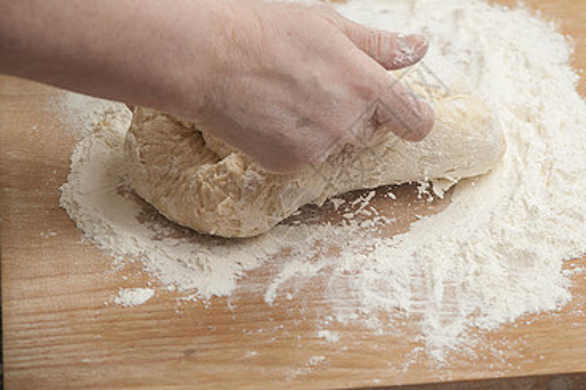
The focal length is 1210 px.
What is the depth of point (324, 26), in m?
0.648
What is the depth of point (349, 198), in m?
0.756
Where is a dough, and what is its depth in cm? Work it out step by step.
Pixel: (268, 196)
Opposite edges: (131, 183), (503, 145)
Apparent size = √((503 - 131)² + (183 - 145)²) = 374 px
Real size ≈ 22.5 cm
Distance = focal length × real size / apparent size = 1210 × 22.5 / 374 = 72.8 cm
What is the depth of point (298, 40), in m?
0.638
